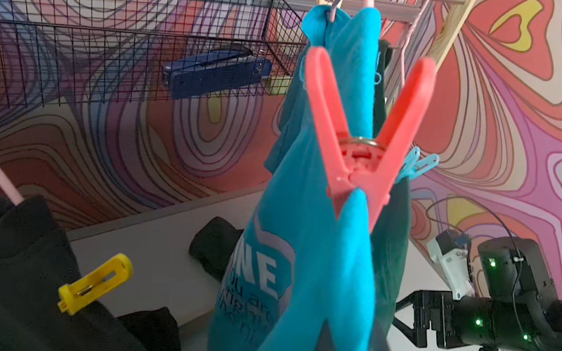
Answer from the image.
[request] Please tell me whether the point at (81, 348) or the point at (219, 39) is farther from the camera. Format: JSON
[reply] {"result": "point at (219, 39)"}
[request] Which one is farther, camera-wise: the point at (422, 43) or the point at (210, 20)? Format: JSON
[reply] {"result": "point at (422, 43)"}
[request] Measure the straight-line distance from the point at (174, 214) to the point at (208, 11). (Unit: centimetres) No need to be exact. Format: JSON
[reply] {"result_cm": 40}
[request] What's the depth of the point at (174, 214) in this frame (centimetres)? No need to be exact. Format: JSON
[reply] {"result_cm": 82}
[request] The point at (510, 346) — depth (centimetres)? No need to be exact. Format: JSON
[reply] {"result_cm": 43}
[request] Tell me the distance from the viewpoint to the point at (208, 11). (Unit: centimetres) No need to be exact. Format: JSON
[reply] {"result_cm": 60}
